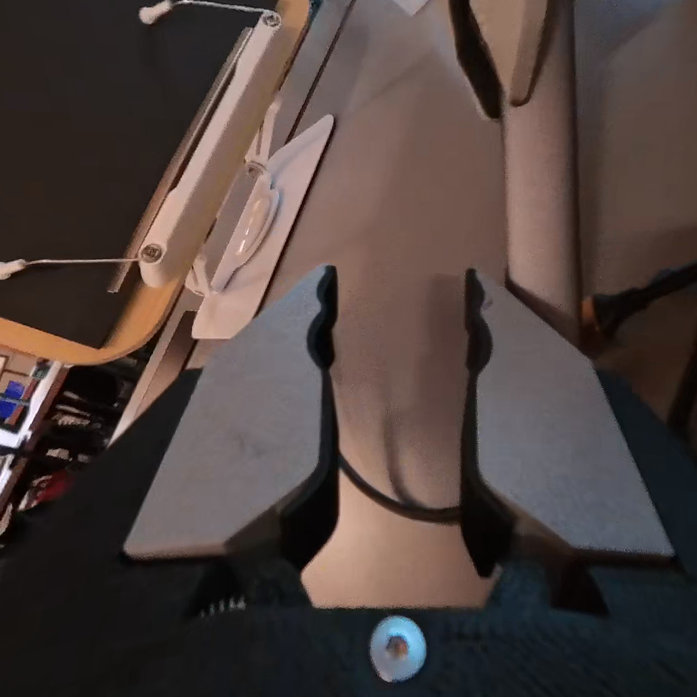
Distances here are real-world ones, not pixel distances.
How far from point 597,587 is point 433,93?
11.96 inches

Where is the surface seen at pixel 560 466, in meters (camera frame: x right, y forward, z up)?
(0.033, 0.072, -0.018)

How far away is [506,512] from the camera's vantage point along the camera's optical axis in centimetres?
6.8

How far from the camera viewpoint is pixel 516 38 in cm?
11.5

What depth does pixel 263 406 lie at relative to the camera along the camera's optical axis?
0.088m

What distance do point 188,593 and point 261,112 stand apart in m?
0.352

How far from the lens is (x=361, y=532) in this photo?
198mm

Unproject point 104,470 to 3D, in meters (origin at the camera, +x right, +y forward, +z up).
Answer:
(-0.036, 0.080, -0.018)

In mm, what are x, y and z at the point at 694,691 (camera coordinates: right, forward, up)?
(34, 46, -33)

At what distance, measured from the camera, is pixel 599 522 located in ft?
0.211

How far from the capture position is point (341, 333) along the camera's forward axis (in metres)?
0.272

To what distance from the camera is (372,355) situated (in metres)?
0.239

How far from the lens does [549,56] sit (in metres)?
0.122

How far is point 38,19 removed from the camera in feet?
1.135
